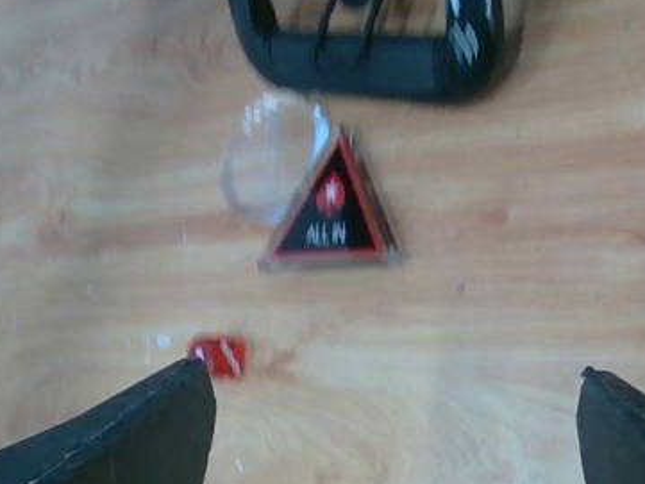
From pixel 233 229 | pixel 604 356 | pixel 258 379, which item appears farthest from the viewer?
pixel 233 229

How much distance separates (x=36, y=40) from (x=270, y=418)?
0.337 m

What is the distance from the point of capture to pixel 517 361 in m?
0.249

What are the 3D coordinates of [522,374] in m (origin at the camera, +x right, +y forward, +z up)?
(0.067, 0.247, -0.044)

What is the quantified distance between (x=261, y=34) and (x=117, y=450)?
0.869ft

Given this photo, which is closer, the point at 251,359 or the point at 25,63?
the point at 251,359

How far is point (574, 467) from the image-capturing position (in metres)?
0.228

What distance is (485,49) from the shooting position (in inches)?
10.59

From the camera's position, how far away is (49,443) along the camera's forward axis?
0.104m

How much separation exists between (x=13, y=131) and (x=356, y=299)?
311 millimetres

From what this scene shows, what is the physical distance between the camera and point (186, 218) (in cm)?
38.2

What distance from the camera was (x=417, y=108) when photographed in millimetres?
308

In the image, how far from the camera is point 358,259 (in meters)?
0.299

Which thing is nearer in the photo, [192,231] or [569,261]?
[569,261]

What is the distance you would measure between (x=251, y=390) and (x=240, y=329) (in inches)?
1.11

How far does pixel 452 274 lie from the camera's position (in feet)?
0.905

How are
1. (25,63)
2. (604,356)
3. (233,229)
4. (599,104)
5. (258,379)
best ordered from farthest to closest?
(25,63) → (233,229) → (258,379) → (599,104) → (604,356)

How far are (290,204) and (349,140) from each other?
3.7cm

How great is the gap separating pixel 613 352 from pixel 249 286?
0.549ft

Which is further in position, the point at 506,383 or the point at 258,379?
the point at 258,379

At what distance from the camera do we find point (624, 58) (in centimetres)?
25.4

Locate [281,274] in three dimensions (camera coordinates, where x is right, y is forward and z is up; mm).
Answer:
(-16, 331, -14)

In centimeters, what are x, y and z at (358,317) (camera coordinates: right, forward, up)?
(1.5, 29.9, -2.9)
